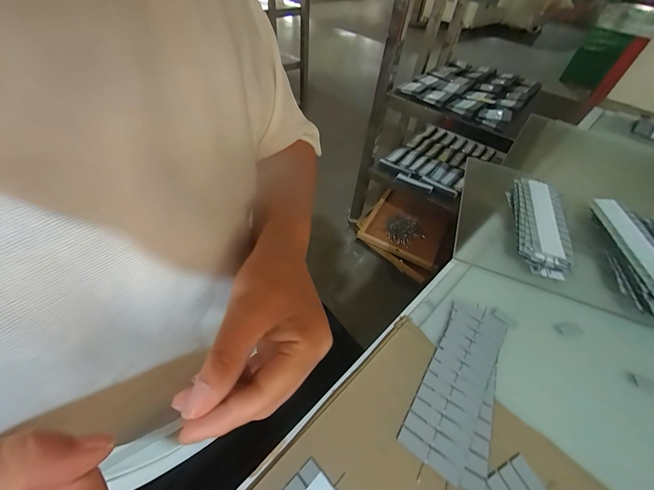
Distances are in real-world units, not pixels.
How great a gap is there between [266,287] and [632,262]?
13.70 inches

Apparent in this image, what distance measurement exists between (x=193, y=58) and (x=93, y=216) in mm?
103

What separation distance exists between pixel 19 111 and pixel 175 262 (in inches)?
3.72

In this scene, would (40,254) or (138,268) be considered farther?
(138,268)

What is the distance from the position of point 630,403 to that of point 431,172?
3.162 feet

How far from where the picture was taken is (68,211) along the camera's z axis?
5.33 inches

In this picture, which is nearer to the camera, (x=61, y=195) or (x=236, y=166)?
(x=61, y=195)

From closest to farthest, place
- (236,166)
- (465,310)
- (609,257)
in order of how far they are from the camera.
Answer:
(236,166), (465,310), (609,257)

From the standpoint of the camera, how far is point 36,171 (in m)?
0.124

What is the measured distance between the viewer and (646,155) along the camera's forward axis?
0.522m

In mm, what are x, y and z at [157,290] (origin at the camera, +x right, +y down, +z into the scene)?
(-105, 28, 173)

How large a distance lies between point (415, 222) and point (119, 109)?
1130 millimetres

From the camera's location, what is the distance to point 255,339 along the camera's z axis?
151 millimetres

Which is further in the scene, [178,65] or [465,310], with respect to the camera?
[465,310]

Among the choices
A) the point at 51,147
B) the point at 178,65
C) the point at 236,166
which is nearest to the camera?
the point at 51,147

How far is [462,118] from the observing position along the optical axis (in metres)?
0.781

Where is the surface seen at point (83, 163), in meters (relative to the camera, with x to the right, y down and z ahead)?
(-0.117, -0.039, 0.133)

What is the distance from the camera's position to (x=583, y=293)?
0.256m

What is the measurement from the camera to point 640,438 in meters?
0.208

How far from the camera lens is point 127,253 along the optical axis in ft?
0.512

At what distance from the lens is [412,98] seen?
84.0 centimetres

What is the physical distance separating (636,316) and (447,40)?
1270mm

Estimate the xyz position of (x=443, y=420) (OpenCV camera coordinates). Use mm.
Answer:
(77, 116, 184)
